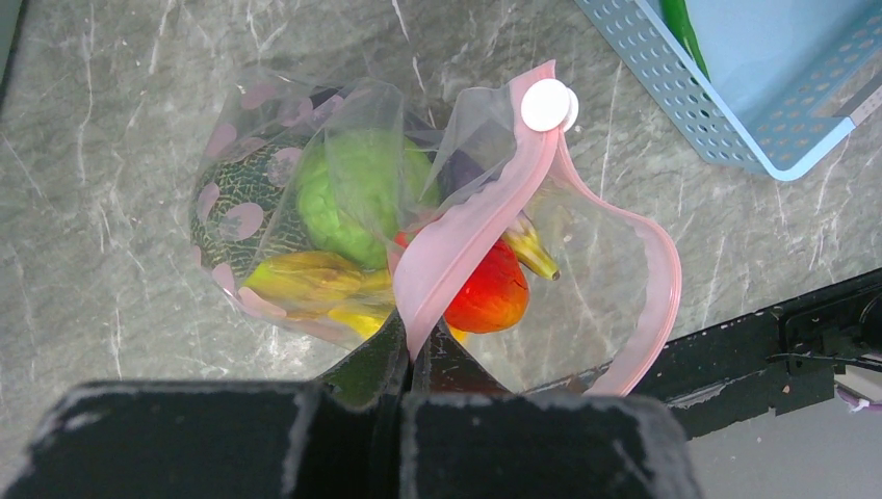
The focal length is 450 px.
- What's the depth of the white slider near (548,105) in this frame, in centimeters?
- I'd say 13.2 cm.
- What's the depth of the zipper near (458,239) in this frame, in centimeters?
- I'd say 11.7 cm.
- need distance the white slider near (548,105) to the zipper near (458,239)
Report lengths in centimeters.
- They're about 5.0 cm apart.
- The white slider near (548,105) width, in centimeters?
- About 1.7 cm across.
